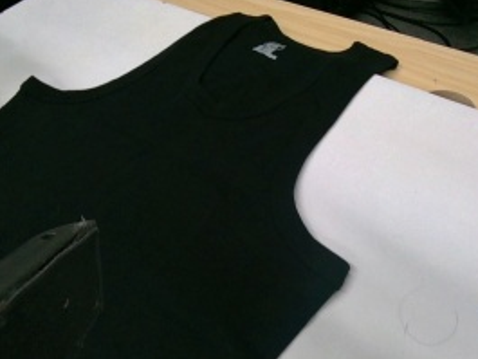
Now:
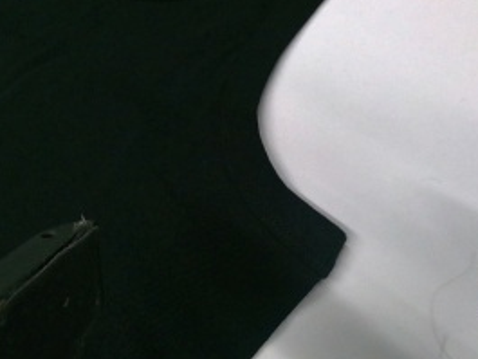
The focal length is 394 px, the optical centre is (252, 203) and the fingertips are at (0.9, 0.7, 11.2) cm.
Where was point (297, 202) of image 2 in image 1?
[317, 244]
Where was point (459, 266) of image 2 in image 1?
[415, 285]
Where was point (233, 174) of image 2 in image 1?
[278, 227]
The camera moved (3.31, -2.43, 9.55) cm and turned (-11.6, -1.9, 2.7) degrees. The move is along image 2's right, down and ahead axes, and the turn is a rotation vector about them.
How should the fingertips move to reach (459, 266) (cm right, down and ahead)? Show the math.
In image 1: (415, 285)
Lens distortion: small
Without the rotation = (415, 285) rotated by (11.6, 1.9, -2.7) degrees = (429, 197)
Shift in y = 197 - 266 = -69 px
Pixels from centre = 197 - 203 = -6 px
Depth = (focal length · move down - pixels from centre · move ahead) / shift = (394 · (-2.43) - (-6) · 9.55) / (-69) = (-957.42 - (-57.3)) / (-69) = -900.12 / (-69) = 13.0 cm
Right of the camera = (x - centre x) · depth / focal length = (459 - 252) · 13.0 / 394 = 6.8 cm
Down from the camera = (y - centre y) · depth / focal length = (266 - 203) · 13.0 / 394 = 2.1 cm
From the fingertips = (right, down, depth) - fingertips = (6.8, 2.1, 13.0) - (0.9, 0.7, 11.2) = (5.9, 1.4, 1.8) cm
Between the fingers? no
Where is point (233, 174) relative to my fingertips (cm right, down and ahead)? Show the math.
In image 1: (278, 227)
Lens distortion: small
Without the rotation = (278, 227) rotated by (11.6, 1.9, -2.7) degrees = (291, 145)
Shift in x = 291 - 233 = 58 px
Pixels from centre = 291 - 252 = 39 px
Depth = (focal length · move right - pixels from centre · move ahead) / shift = (394 · 3.31 - 39 · 9.55) / 58 = (1304.14 - 372.45) / 58 = 931.69 / 58 = 16.1 cm
Right of the camera = (x - centre x) · depth / focal length = (233 - 252) · 16.1 / 394 = -0.8 cm
Down from the camera = (y - centre y) · depth / focal length = (174 - 203) · 16.1 / 394 = -1.2 cm
From the fingertips = (right, down, depth) - fingertips = (-0.8, -1.2, 16.1) - (0.9, 0.7, 11.2) = (-1.7, -1.9, 4.9) cm
Between the fingers? no
